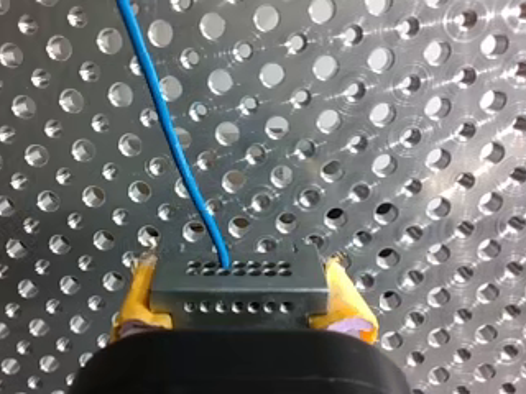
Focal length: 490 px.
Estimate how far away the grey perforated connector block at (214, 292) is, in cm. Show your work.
Physical size ≈ 4.1 cm
Endpoints: (151, 297), (326, 285)
Size in pixels = √((326 - 151)² + (297 - 285)²) = 175 px
Distance = focal length × physical size / size in pixels = 490 × 4.1 / 175 = 11.5 cm
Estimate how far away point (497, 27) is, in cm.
17.7
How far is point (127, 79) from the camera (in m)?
0.193
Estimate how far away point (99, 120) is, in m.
0.200
